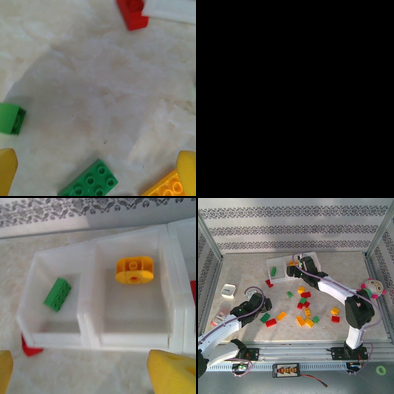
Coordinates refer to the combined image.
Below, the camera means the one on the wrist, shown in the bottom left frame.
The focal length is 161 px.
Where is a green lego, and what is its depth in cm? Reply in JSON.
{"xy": [57, 294], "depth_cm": 31.7}
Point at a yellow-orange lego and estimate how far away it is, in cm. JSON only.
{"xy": [134, 270], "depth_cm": 26.8}
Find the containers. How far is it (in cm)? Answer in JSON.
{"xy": [89, 320], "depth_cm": 22.4}
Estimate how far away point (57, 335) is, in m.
0.259
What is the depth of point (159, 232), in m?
0.241
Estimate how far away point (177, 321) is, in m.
0.186
